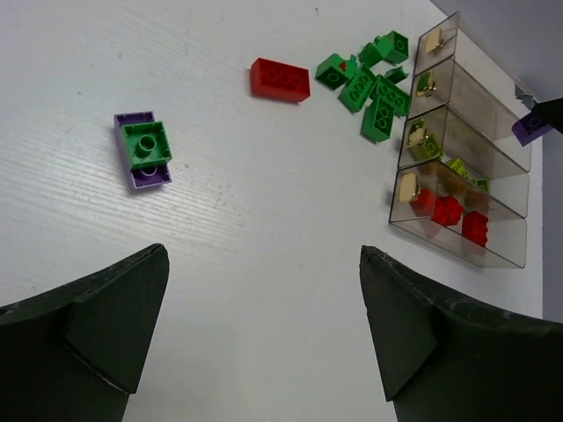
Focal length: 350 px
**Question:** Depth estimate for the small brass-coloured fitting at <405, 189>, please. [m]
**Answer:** 0.429 m

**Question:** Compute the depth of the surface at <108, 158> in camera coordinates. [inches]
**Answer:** 11.6 in

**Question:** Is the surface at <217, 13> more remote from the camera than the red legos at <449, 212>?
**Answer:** no

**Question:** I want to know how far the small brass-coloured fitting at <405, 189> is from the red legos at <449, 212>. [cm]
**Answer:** 11.0 cm

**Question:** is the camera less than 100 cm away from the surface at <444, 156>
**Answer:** yes

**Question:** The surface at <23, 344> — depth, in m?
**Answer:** 0.065 m

